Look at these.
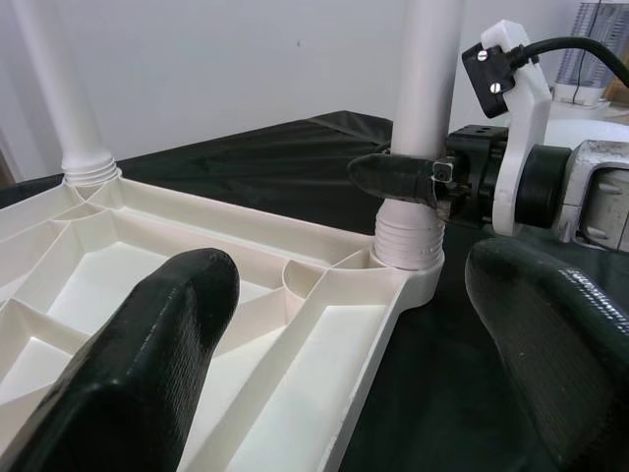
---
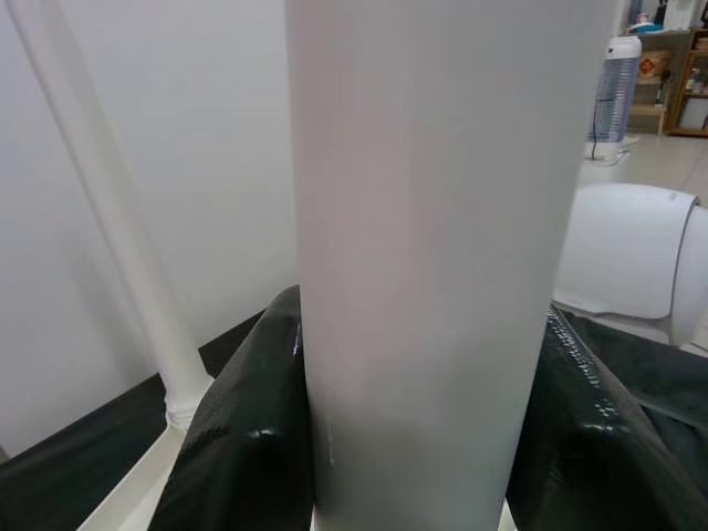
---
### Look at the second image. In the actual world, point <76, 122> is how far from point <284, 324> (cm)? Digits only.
28.1

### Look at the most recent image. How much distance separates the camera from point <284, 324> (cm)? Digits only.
7.0

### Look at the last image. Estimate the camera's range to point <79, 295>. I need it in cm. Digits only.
46.3

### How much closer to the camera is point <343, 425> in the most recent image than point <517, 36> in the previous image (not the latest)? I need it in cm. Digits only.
15.3

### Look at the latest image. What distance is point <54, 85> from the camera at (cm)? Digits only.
26.8

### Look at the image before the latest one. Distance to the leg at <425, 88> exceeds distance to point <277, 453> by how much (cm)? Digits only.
6.0

